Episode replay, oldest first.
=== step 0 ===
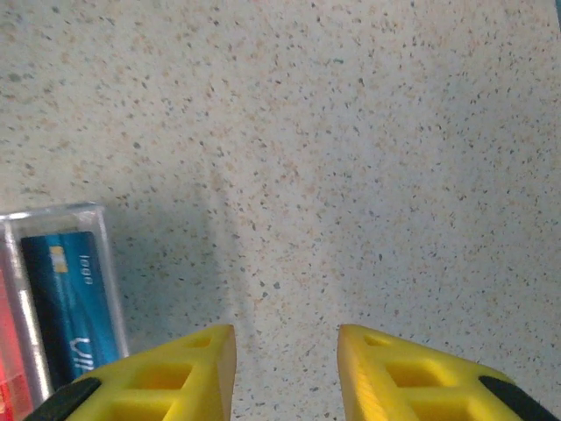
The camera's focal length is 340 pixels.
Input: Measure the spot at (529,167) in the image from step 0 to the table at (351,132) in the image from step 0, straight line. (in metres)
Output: I get 0.144 metres.
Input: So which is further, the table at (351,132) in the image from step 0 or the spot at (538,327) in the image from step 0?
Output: That would be the spot at (538,327) in the image from step 0.
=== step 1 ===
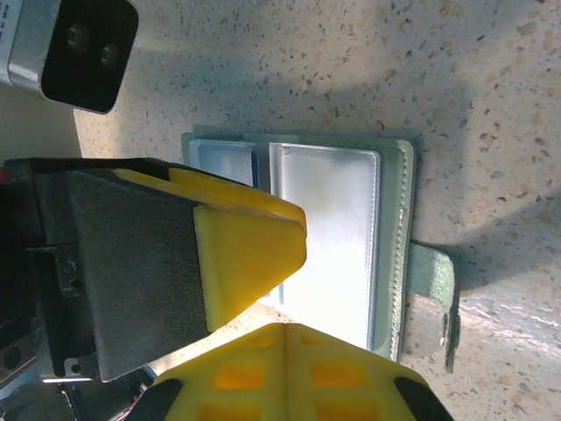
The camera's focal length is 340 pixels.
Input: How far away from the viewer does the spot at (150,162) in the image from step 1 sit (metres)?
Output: Maybe 0.145 metres.
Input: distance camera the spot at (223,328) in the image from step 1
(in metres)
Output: Looks like 0.264 metres.
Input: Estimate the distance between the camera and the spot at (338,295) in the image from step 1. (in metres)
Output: Somewhere near 0.163 metres.
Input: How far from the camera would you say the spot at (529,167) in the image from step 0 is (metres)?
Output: The spot at (529,167) in the image from step 0 sits about 0.247 metres away.
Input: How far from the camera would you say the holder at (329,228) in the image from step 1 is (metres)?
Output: 0.158 metres or so.
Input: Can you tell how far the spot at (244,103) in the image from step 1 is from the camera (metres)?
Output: The camera is 0.191 metres from the spot at (244,103) in the image from step 1.
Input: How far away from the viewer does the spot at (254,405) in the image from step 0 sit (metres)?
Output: It's 0.204 metres away.
